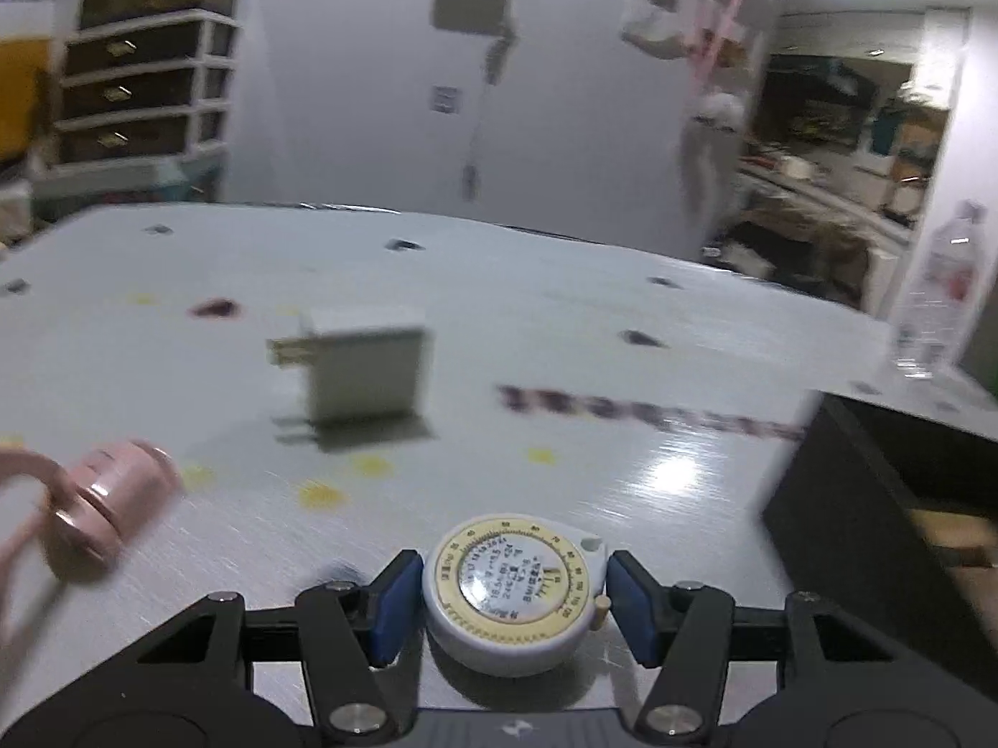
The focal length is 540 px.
distance camera the round white tape measure near (510,583)
Report lengths in mm.
132 mm
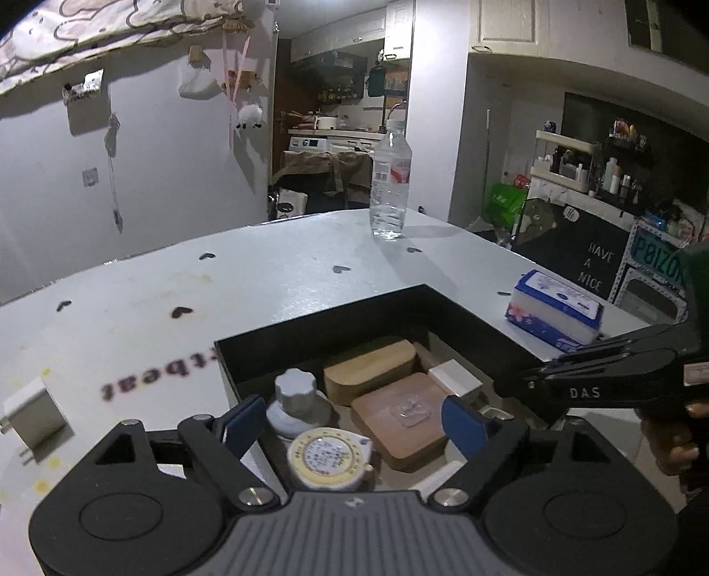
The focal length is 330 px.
distance camera the round white tape measure near (328,458)
Report lengths in mm.
200 mm
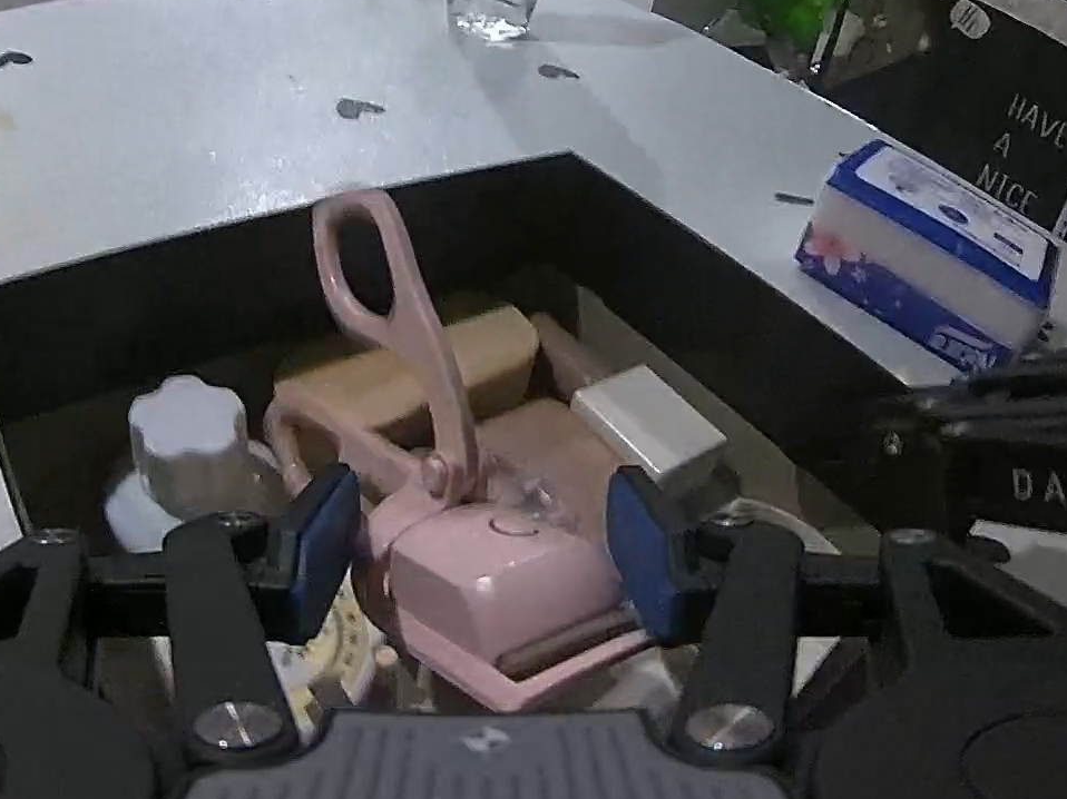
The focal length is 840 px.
distance camera the small white box near (637,414)
Report lengths in mm.
243 mm
